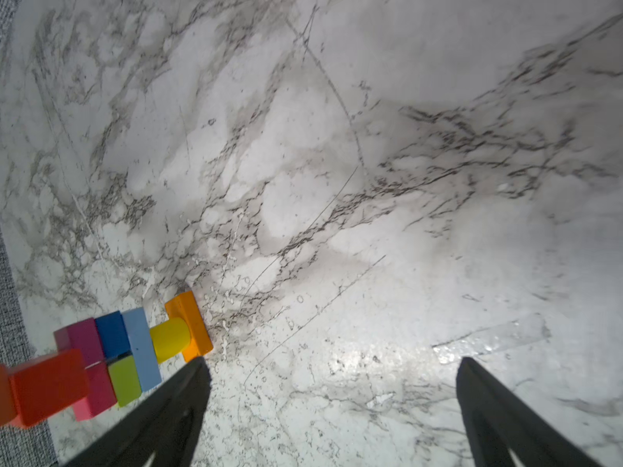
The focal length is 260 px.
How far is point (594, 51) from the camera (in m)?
0.110
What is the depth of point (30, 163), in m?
0.413
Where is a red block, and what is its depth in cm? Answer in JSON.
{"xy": [50, 380], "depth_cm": 15.5}
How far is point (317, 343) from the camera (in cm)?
19.3
